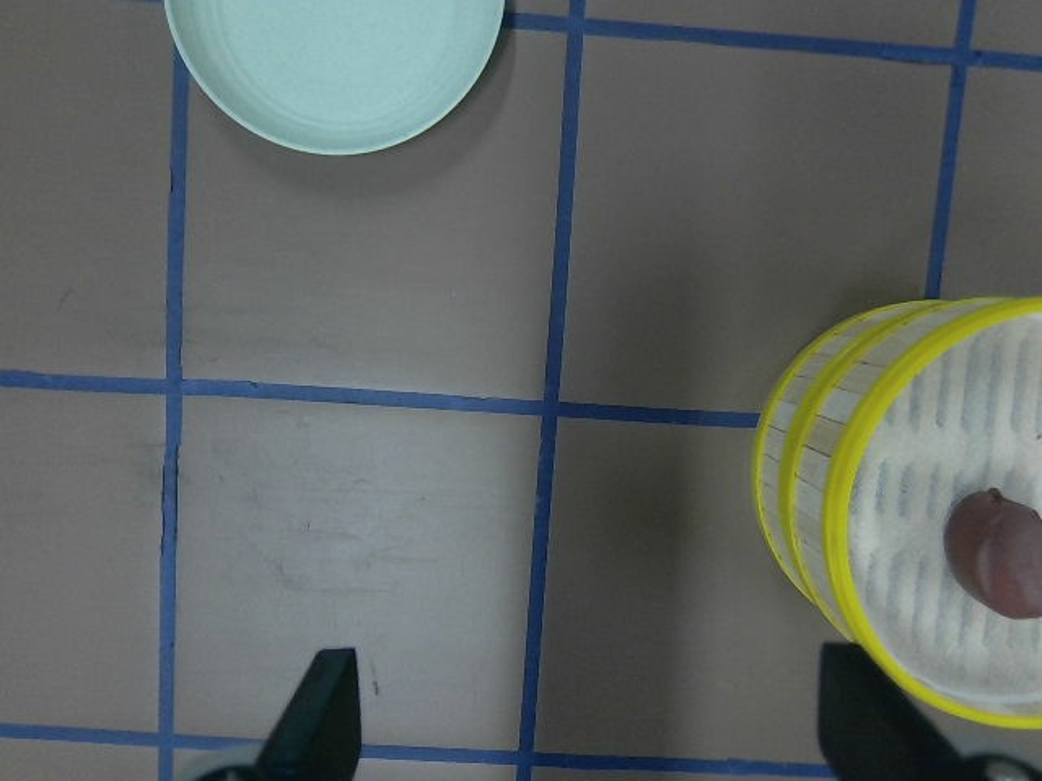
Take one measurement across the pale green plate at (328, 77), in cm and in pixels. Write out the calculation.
Physical size ≈ 16.6 cm
Opposite edges: (194, 77), (477, 77)
Size in the image = 477 - 194 = 283 px
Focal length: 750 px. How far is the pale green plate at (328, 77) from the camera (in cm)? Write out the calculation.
Depth = focal length · physical size / size in the image = 750 · 16.6 / 283 = 44.0 cm
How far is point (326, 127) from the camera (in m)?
0.460
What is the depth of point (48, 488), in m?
0.484
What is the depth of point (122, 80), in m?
0.463
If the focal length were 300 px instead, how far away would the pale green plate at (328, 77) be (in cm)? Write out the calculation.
Depth = focal length · physical size / size in the image = 300 · 16.6 / 283 = 17.6 cm
